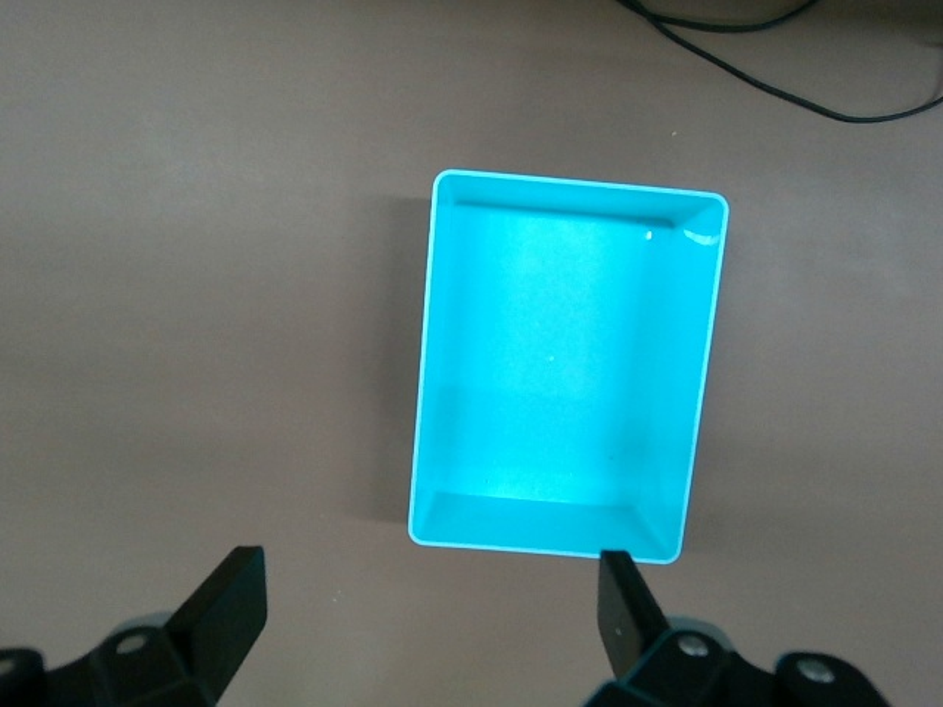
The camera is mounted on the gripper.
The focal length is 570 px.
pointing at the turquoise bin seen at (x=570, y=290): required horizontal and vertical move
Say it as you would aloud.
four inches right and three inches up
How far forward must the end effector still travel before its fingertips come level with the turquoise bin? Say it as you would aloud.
sixteen inches
